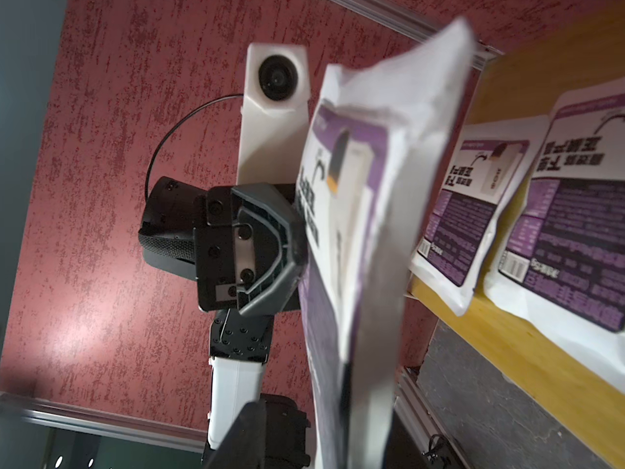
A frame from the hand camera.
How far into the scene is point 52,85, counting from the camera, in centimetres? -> 64.7 centimetres
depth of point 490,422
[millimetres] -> 580 millimetres
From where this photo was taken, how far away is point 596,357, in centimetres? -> 13.1 centimetres
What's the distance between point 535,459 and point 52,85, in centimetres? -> 104.3 centimetres
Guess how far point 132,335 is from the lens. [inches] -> 30.3 inches
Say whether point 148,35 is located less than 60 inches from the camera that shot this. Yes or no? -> Yes
